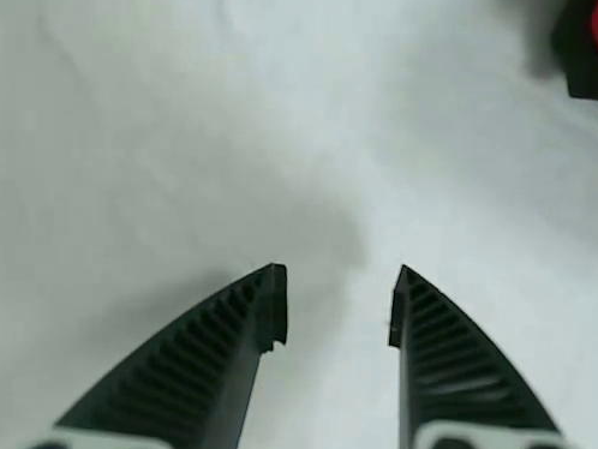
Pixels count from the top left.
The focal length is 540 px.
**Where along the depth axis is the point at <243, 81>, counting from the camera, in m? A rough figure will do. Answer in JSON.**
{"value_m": 0.13}

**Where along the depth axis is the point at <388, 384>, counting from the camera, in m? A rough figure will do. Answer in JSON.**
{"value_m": 0.14}

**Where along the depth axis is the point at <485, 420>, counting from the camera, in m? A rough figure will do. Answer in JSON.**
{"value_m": 0.08}

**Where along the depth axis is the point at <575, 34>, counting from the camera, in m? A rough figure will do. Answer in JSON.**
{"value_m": 0.13}

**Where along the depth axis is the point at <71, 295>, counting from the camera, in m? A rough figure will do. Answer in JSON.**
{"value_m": 0.13}

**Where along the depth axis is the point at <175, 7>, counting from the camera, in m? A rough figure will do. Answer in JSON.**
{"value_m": 0.13}

